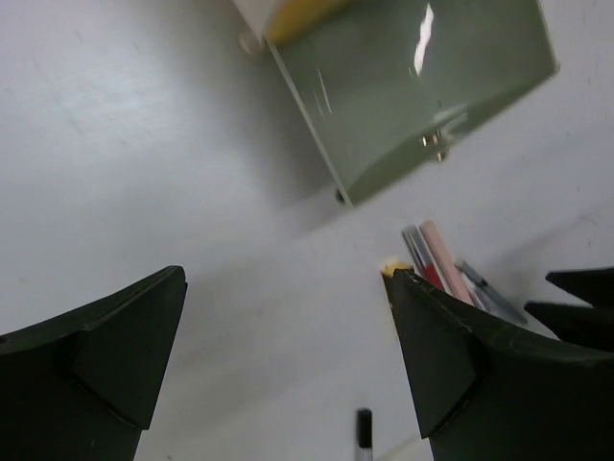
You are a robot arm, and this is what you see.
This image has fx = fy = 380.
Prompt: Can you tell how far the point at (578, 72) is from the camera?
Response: 42.7 cm

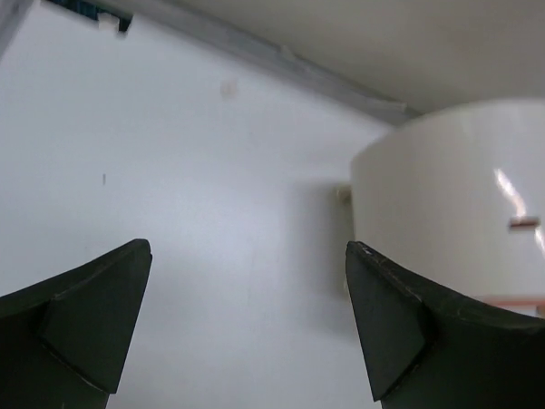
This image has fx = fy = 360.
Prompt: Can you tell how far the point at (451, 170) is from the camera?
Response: 31.8 cm

